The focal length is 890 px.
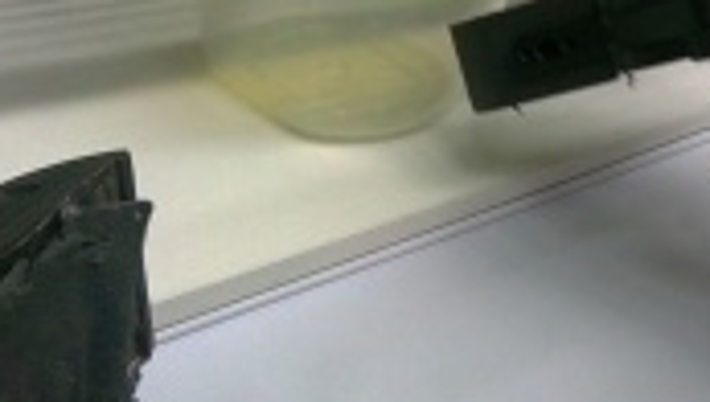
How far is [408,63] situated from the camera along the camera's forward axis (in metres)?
0.236

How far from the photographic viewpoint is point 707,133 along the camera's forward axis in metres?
0.305

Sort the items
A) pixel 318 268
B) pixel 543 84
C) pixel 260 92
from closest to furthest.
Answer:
pixel 543 84 → pixel 318 268 → pixel 260 92

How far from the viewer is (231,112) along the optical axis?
0.259 meters

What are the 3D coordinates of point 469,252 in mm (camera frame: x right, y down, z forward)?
(33, 14, 247)

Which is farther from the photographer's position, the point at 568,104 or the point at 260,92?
the point at 568,104

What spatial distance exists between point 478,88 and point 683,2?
0.186 ft

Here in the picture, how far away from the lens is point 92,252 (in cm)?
8.3

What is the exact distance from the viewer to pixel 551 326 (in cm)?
23.0

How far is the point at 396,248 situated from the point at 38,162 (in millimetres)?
91

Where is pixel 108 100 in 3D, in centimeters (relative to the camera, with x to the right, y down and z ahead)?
(-6.6, -2.8, 25.5)

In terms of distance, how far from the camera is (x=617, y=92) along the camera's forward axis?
296mm

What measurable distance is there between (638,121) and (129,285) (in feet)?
0.756

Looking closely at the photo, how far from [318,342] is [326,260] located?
22mm

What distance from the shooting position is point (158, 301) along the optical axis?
20.3 cm

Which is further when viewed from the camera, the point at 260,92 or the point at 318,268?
the point at 260,92

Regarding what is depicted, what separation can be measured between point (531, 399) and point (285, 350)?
0.059 meters

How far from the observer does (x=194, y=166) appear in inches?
9.42

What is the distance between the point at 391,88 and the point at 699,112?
12.3cm

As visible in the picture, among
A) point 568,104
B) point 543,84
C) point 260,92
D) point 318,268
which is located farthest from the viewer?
point 568,104

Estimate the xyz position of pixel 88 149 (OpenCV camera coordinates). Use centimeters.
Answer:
(-6.6, -1.3, 23.9)

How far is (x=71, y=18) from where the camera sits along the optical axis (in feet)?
0.931
